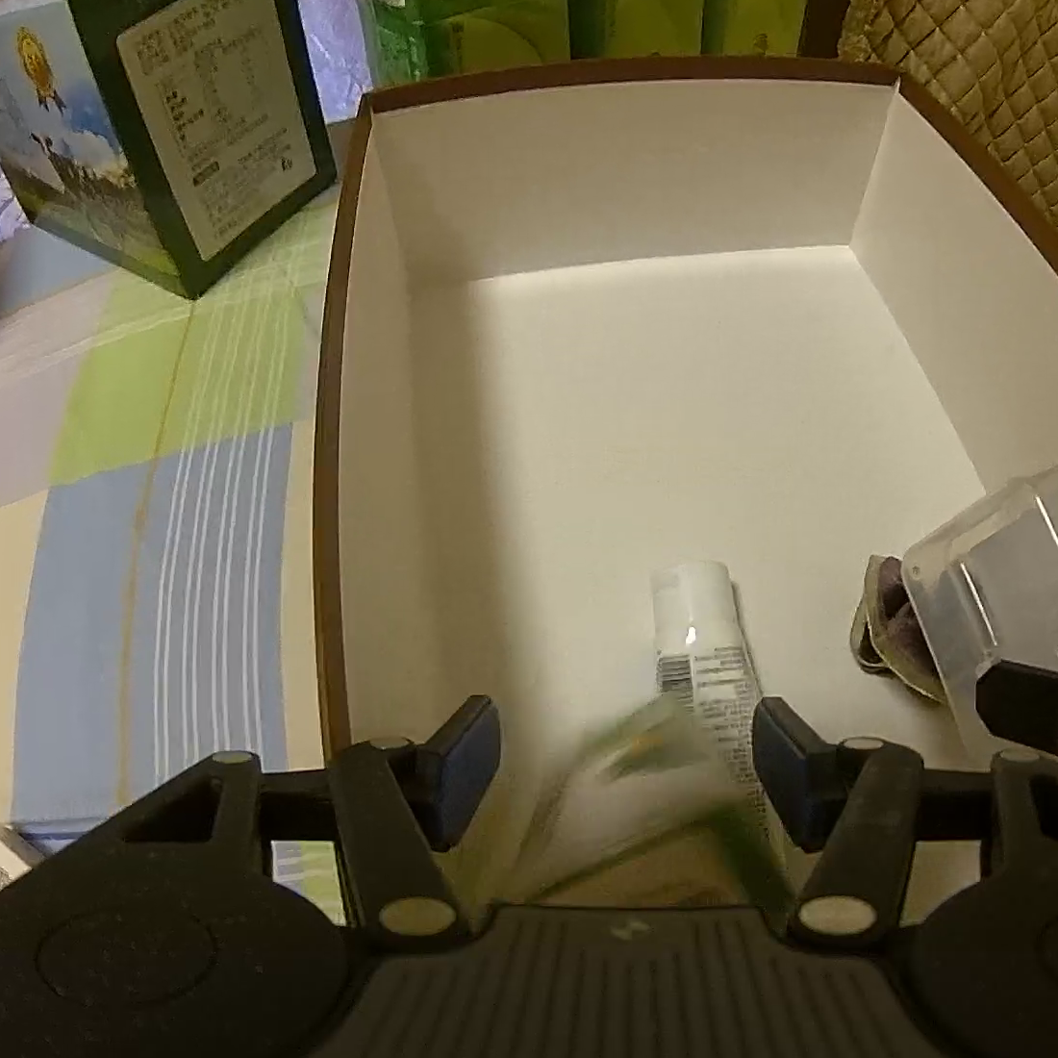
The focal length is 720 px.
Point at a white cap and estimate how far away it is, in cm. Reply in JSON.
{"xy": [692, 593], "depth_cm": 24.1}
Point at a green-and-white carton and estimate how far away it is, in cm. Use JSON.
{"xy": [142, 90], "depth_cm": 22.8}
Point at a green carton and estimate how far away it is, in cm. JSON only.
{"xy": [644, 16], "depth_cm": 29.9}
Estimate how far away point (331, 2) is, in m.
0.29
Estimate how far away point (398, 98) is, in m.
0.24
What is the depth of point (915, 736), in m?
0.24
